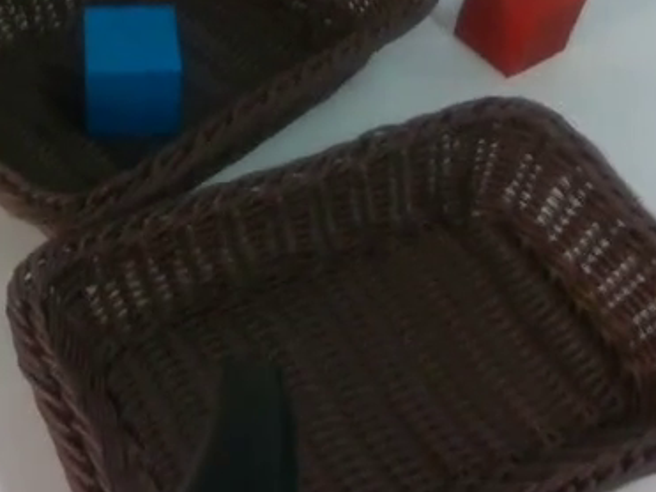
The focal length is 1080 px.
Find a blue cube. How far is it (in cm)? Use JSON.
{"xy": [131, 50], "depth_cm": 55.9}
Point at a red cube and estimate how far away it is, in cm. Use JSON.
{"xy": [520, 9], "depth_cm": 63.1}
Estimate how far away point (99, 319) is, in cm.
50.0
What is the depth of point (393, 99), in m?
0.644
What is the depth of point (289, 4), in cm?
67.4
